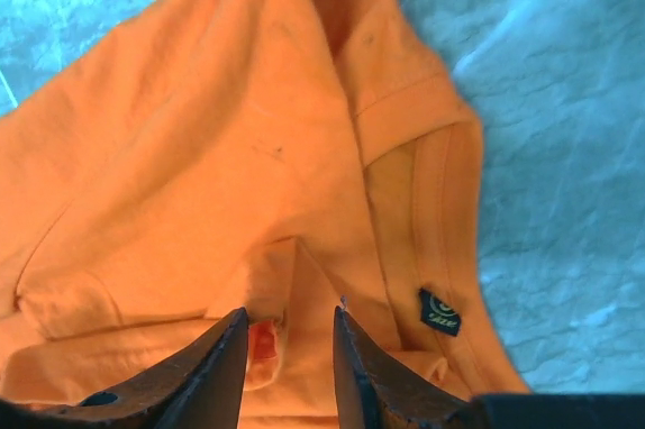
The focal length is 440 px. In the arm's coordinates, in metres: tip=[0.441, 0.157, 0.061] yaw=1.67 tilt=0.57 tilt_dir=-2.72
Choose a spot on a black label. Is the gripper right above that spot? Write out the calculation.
Black label: pixel (436, 315)
Going straight down, the gripper lands at: (308, 287)
Offset right in the picture ≈ 0.051 m
Offset up in the picture ≈ -0.008 m
Picture right, in the arm's axes = (cos(yaw), sin(yaw)) = (cos(1.67), sin(1.67)) = (-0.099, 0.995)
Picture up, in the arm's axes = (-sin(yaw), cos(yaw)) = (-0.995, -0.099)
Move = offset right × picture right + offset up × picture up = 0.051 × (-0.099, 0.995) + (-0.008) × (-0.995, -0.099) = (0.003, 0.052) m
New position = tip + move = (0.441, 0.157) + (0.003, 0.052) = (0.444, 0.209) m
Distance to move = √(0.003² + 0.052²) = 0.052 m
Lined up (within 0.02 m)? 0.052 ≥ 0.02, so no
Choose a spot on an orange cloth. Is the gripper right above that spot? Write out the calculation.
Orange cloth: pixel (269, 156)
Going straight down, the gripper lands at: (308, 287)
Offset right in the picture ≈ -0.015 m
Offset up in the picture ≈ 0.052 m
Picture right, in the arm's axes = (cos(yaw), sin(yaw)) = (cos(1.67), sin(1.67)) = (-0.099, 0.995)
Picture up, in the arm's axes = (-sin(yaw), cos(yaw)) = (-0.995, -0.099)
Move = offset right × picture right + offset up × picture up = -0.015 × (-0.099, 0.995) + 0.052 × (-0.995, -0.099) = (-0.050, -0.020) m
New position = tip + move = (0.441, 0.157) + (-0.050, -0.020) = (0.391, 0.137) m
Distance to move = √((-0.050)² + (-0.020)²) = 0.054 m
Lined up (within 0.02 m)? 0.054 ≥ 0.02, so no
